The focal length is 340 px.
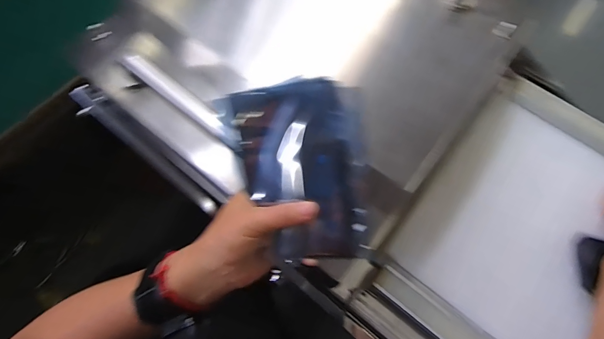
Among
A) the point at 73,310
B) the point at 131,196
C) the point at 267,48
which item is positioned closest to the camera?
the point at 73,310

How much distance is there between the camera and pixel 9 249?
3.233 feet

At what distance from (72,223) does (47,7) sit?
66.5 cm

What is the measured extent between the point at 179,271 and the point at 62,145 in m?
0.78

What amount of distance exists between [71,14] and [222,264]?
0.82m

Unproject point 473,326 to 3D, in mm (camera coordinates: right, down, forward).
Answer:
(212, 194, 422)

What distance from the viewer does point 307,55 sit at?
182.2cm

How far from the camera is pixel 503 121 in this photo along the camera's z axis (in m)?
0.57

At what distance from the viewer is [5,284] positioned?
1.02m

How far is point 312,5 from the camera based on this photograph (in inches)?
64.28

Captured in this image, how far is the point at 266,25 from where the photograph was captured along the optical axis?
1.65 metres

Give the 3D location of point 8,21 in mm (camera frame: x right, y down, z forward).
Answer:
(-613, -310, 712)

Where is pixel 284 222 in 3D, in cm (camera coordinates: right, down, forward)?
(-1.5, 4.5, 28.5)

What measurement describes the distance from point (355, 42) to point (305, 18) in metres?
0.28

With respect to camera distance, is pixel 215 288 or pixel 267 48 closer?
pixel 215 288

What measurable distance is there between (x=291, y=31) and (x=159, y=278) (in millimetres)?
1615

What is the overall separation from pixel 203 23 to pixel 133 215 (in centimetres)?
88.4

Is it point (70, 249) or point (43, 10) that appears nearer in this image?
point (43, 10)

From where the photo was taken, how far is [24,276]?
1060 millimetres

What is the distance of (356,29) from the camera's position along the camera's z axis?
1.70 m

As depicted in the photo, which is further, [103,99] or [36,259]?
[36,259]

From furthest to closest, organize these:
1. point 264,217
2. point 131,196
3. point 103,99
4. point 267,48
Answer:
point 267,48, point 131,196, point 103,99, point 264,217

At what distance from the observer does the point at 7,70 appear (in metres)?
0.79
